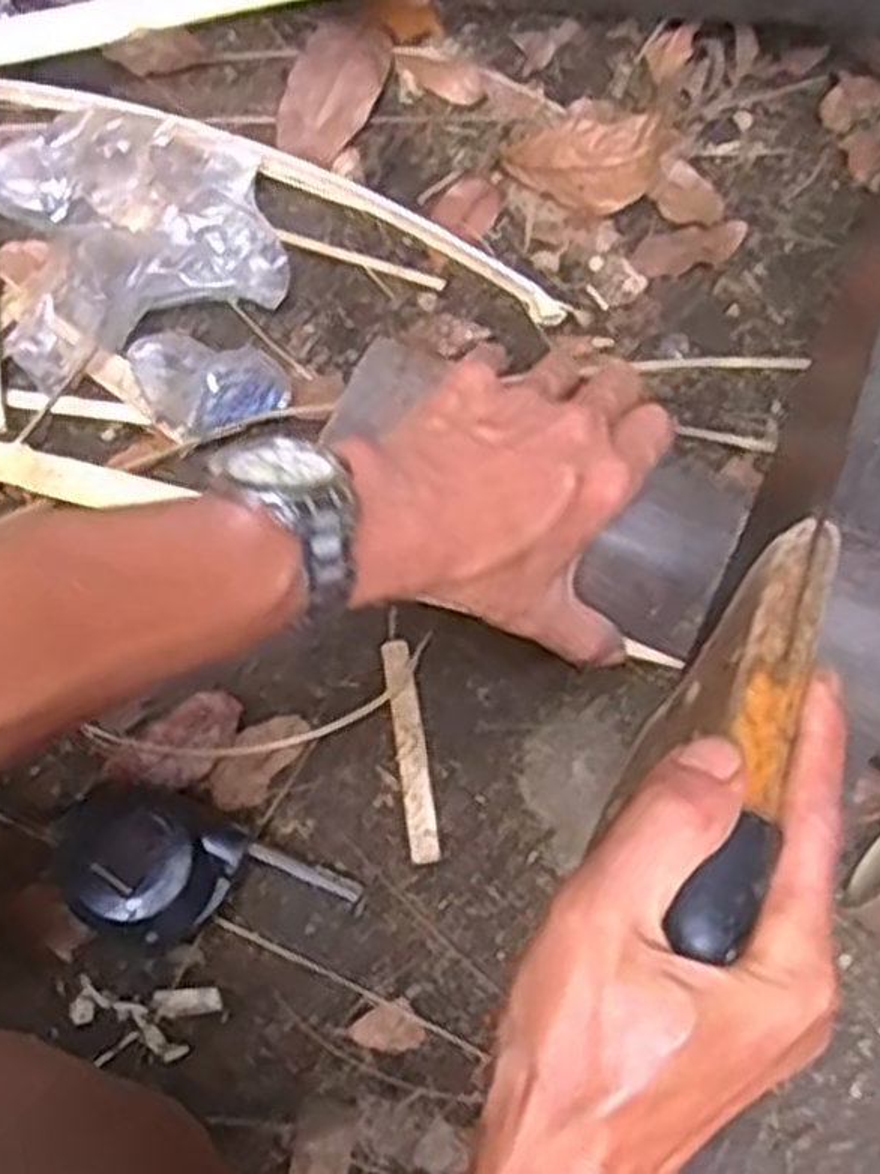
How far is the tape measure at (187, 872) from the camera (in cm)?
55.8
